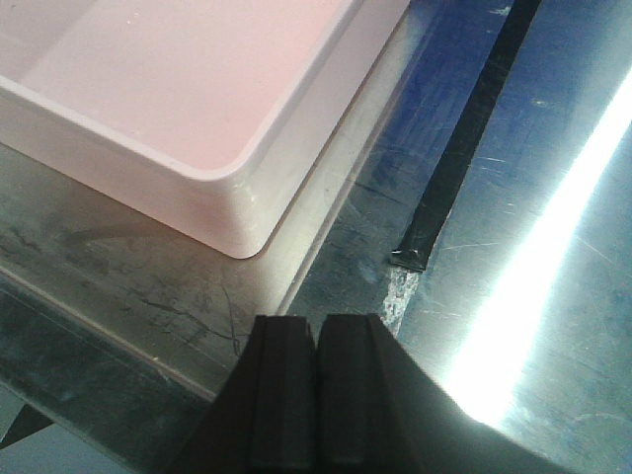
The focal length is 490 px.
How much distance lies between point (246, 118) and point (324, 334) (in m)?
0.206

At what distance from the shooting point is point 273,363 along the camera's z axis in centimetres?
8.9

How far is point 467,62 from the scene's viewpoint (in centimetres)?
30.6

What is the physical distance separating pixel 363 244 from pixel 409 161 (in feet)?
0.188

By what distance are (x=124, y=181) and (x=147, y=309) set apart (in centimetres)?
6.5

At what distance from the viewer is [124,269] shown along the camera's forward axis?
0.798 ft

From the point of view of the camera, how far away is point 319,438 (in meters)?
0.076

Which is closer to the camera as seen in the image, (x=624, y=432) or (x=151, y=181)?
(x=151, y=181)

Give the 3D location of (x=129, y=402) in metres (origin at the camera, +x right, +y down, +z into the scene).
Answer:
(-0.082, 0.079, 0.216)

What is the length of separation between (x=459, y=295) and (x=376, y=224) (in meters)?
0.054

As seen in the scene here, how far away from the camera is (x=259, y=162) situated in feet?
0.573

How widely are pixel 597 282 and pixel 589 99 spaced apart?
119 millimetres

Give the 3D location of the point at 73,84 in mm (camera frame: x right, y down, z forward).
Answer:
(-145, -83, 294)

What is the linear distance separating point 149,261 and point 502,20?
0.884 ft

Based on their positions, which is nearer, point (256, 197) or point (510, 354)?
point (256, 197)

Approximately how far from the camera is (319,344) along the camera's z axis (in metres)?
0.101

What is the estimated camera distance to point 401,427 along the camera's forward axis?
7.0 cm

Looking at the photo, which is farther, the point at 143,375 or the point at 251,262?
the point at 251,262

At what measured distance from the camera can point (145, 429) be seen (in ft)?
0.693

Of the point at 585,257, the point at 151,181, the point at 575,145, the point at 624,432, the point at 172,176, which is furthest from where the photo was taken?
the point at 575,145

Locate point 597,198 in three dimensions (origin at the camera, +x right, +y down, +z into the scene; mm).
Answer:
(151, -12, 263)

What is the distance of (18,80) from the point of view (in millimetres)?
295

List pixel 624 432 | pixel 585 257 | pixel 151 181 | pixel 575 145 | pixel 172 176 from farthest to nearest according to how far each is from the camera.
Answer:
pixel 575 145
pixel 585 257
pixel 624 432
pixel 151 181
pixel 172 176
